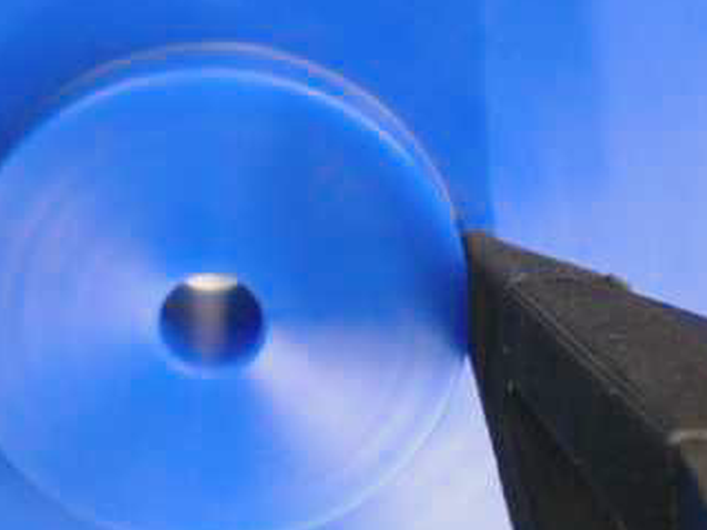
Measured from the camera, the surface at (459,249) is 16.0 cm away.
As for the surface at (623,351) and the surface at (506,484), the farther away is the surface at (506,484).
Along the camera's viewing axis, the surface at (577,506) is 13.7 cm out.
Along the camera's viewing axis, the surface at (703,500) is 9.8 cm out.
